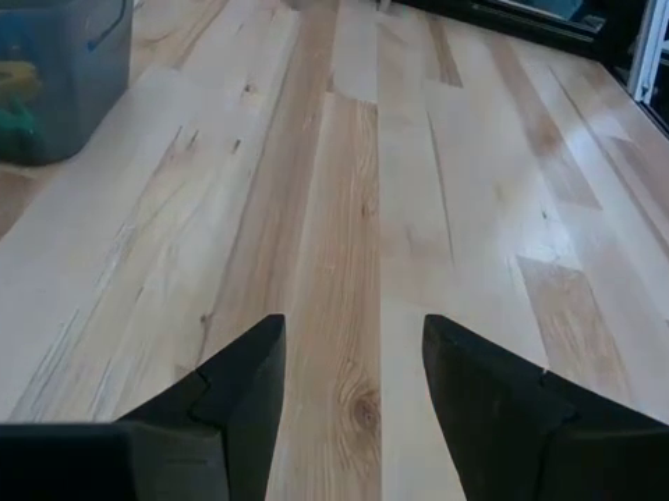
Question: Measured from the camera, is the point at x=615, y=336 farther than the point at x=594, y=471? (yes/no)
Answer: yes

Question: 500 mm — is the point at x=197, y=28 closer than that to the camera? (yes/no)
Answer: yes

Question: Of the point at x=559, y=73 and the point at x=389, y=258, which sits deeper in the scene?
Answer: the point at x=559, y=73

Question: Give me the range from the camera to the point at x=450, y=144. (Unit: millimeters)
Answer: approximately 356 mm

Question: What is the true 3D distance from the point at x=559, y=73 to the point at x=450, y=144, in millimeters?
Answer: approximately 289 mm

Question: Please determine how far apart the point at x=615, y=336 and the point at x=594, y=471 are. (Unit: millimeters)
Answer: approximately 236 mm

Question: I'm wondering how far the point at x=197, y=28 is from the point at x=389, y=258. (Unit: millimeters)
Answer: approximately 282 mm

